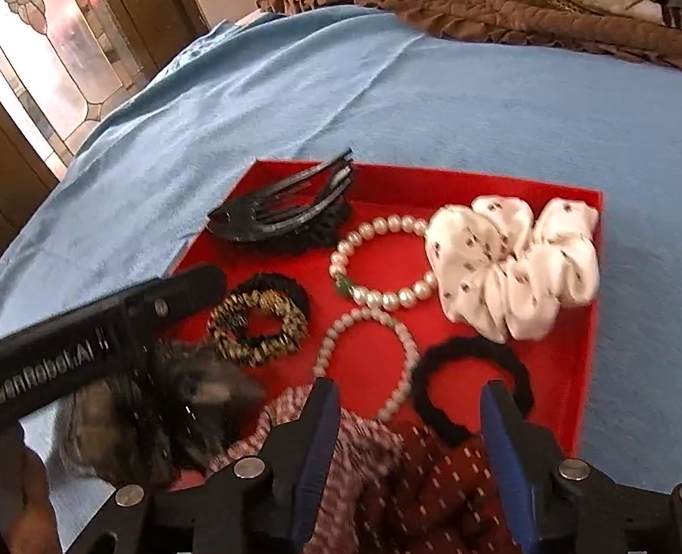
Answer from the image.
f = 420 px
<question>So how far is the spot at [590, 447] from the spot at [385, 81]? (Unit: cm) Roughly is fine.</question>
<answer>That's roughly 37cm.</answer>
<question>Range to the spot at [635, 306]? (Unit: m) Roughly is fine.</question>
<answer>It's roughly 0.18m from the lens.</answer>
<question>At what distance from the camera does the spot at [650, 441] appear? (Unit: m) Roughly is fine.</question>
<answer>Looks like 0.14m.</answer>
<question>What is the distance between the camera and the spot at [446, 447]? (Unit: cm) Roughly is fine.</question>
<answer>Depth: 15cm.</answer>
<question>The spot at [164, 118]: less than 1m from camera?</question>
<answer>Yes</answer>
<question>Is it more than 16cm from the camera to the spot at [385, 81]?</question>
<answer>Yes</answer>
